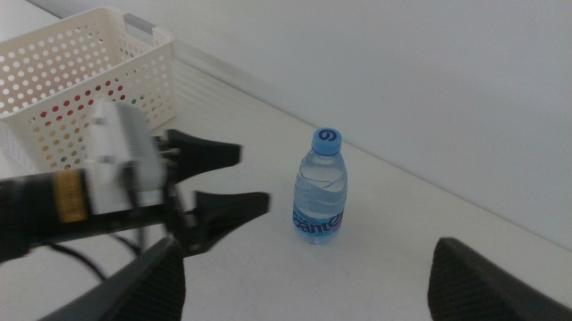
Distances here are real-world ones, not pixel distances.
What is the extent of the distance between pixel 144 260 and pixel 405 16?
481 millimetres

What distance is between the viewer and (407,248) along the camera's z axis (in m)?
0.54

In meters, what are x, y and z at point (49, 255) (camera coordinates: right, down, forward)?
(-0.291, 0.118, 0.500)

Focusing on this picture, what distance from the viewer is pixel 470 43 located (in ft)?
1.53

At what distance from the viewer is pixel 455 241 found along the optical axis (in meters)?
0.11

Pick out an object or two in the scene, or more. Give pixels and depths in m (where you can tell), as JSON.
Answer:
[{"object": "bottle", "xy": [321, 191], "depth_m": 0.450}, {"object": "perforated dustbin", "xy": [135, 53]}]

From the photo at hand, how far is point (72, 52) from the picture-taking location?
659 millimetres

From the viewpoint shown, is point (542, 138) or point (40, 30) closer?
point (542, 138)

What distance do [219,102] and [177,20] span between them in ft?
0.67

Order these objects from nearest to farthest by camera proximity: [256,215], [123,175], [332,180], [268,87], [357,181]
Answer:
[123,175] → [256,215] → [332,180] → [357,181] → [268,87]

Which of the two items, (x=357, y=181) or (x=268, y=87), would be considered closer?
(x=357, y=181)

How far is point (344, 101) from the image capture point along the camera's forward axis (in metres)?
0.64

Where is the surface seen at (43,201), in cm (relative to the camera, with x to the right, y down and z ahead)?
(-17.3, 2.9, 29.0)

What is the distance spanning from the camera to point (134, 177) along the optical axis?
0.901 feet

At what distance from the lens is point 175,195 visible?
317 millimetres

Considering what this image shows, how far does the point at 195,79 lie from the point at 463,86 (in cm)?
48.3

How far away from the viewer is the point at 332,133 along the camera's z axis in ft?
1.37

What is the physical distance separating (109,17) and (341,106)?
0.41 metres
